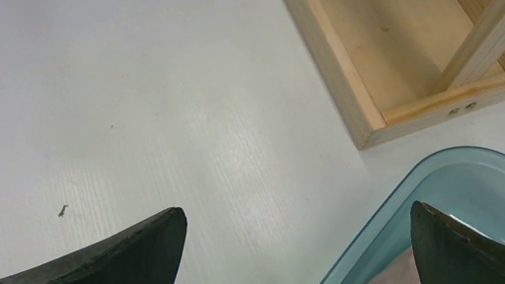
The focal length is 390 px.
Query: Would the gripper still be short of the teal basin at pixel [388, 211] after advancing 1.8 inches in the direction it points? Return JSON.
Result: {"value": true}
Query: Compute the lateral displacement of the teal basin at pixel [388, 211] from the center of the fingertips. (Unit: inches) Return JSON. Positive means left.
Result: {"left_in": -2.9}
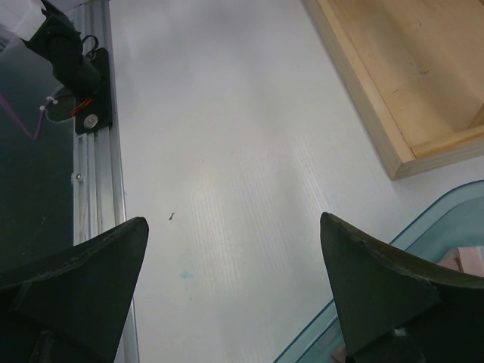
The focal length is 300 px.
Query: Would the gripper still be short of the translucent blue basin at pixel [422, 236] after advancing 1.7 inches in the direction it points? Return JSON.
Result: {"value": true}
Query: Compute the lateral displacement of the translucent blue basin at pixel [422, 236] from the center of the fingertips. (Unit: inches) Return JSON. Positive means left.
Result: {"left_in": -7.1}
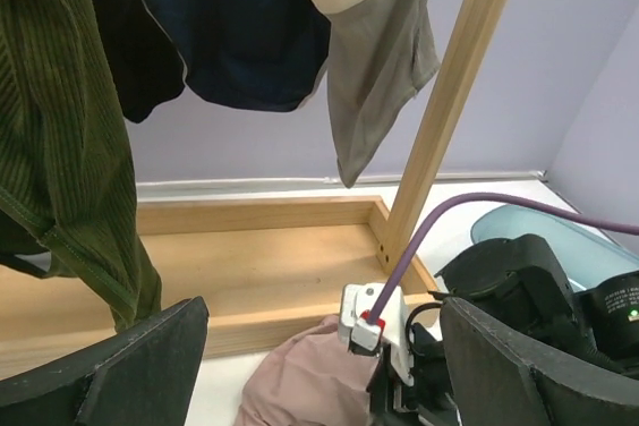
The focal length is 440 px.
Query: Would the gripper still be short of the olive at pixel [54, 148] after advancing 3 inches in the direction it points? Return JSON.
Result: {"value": false}
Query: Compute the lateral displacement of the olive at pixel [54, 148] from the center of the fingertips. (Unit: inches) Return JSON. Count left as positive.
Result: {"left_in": 3.4}
